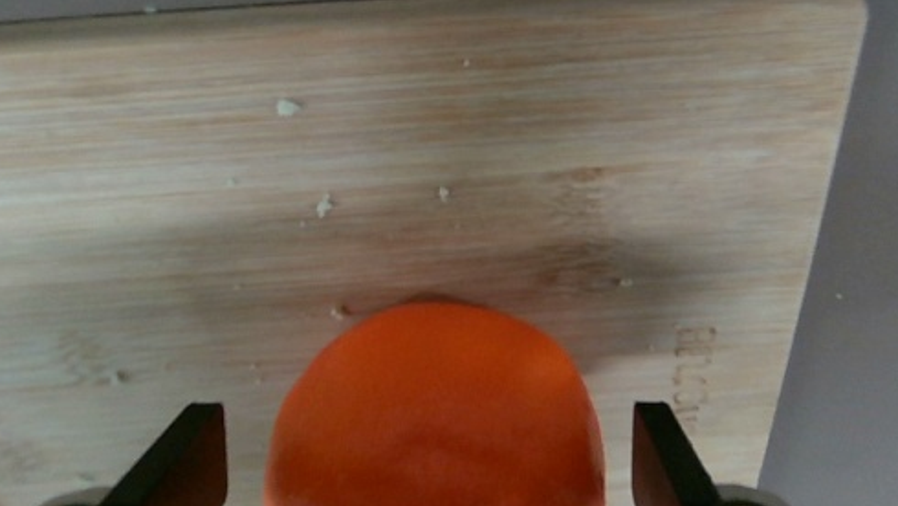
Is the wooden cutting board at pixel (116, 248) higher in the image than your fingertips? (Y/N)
Y
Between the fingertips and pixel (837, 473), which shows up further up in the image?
The fingertips
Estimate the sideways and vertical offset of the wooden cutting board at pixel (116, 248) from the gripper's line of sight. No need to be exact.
Left: 7 centimeters, up: 4 centimeters
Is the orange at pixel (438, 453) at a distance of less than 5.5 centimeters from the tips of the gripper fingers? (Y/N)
Y
